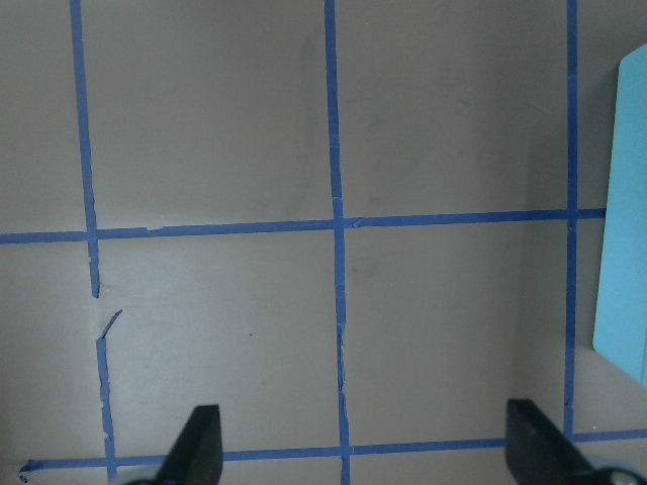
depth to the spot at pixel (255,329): 47.9 centimetres
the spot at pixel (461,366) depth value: 48.8 centimetres
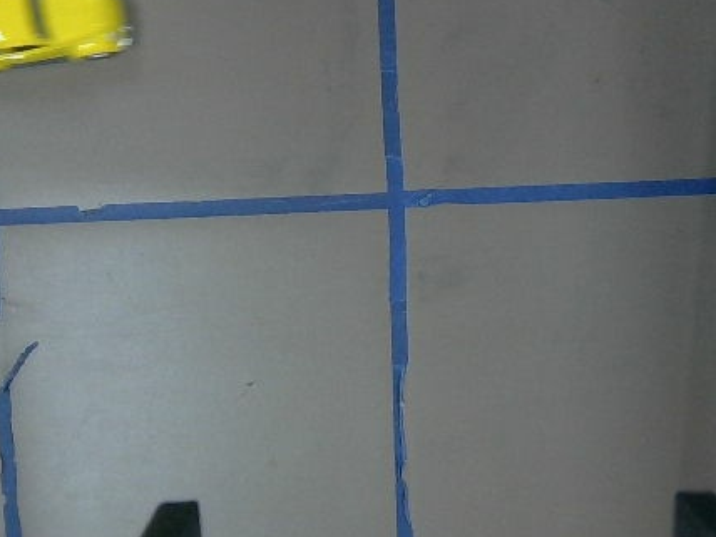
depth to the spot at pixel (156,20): 45.3 centimetres
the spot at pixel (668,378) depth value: 48.3 centimetres
